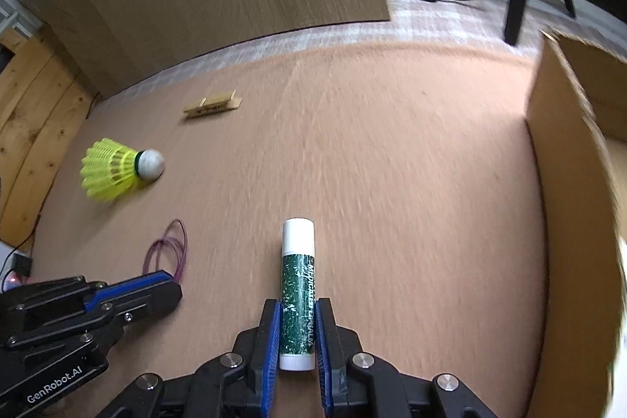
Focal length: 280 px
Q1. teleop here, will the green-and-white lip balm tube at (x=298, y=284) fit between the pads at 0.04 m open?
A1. yes

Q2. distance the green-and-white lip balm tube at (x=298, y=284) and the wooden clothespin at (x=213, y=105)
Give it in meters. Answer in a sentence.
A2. The distance of the green-and-white lip balm tube at (x=298, y=284) from the wooden clothespin at (x=213, y=105) is about 0.17 m.

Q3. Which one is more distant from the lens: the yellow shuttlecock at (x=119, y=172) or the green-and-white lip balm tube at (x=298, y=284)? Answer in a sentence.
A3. Checking the yellow shuttlecock at (x=119, y=172) against the green-and-white lip balm tube at (x=298, y=284), the farther from the camera turns out to be the yellow shuttlecock.

